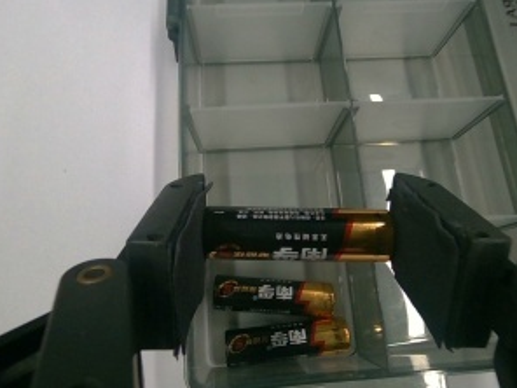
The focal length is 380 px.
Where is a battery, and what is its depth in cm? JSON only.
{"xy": [248, 233], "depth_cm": 8.4}
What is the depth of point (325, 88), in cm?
18.9
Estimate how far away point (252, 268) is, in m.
0.168
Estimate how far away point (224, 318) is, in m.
0.162
